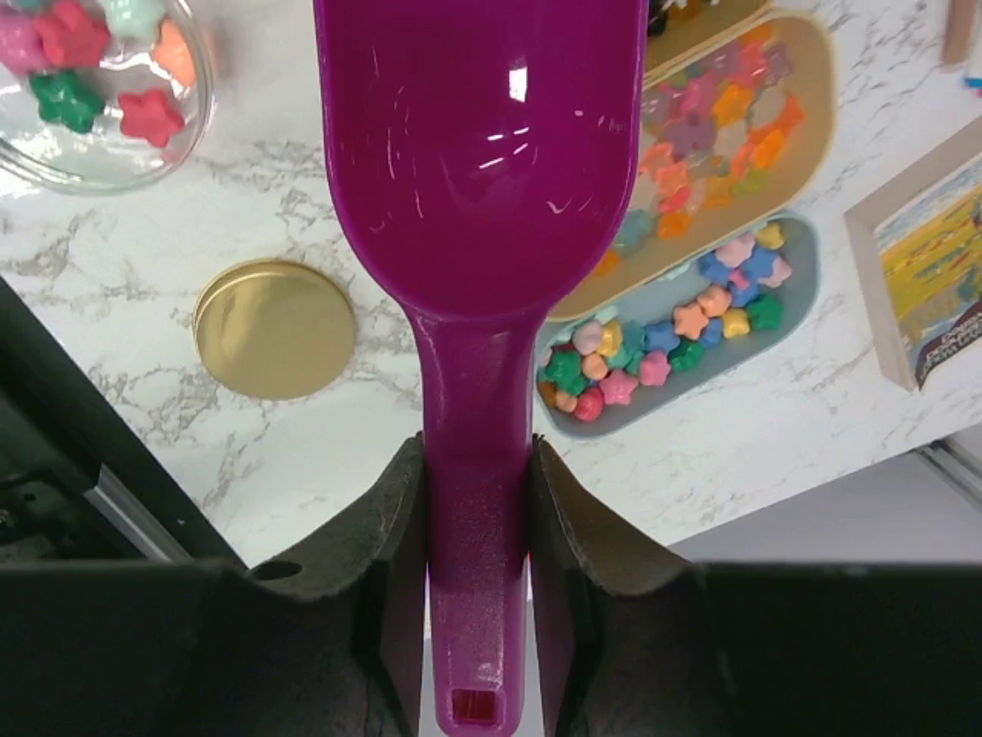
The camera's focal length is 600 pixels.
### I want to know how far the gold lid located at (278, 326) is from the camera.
About 320 mm.

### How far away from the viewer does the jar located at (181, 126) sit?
About 251 mm.

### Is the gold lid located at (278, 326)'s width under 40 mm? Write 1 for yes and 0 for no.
0

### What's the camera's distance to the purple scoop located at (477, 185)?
About 110 mm.

